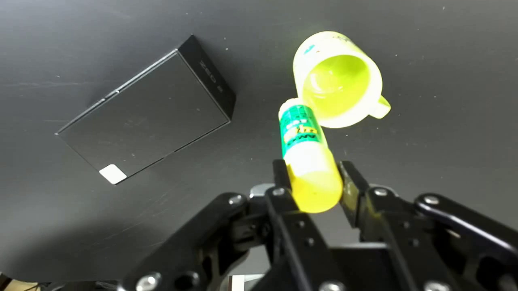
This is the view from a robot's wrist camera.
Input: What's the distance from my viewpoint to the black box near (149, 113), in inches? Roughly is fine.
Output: The black box near (149, 113) sits about 14 inches away.
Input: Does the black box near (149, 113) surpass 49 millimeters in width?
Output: yes
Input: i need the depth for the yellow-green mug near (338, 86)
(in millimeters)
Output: Approximately 391 millimeters.
